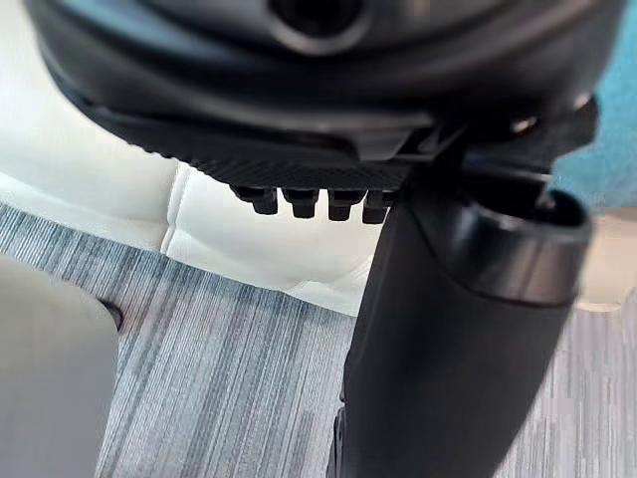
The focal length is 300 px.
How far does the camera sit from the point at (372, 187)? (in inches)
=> 2.7 inches
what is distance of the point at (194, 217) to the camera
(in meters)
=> 0.257 meters
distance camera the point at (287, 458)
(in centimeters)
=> 57.8 centimeters
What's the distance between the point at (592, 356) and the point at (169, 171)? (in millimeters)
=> 1642 millimeters
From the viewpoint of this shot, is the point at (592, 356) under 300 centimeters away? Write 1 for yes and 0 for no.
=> 1
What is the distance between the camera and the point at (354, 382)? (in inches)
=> 2.6 inches
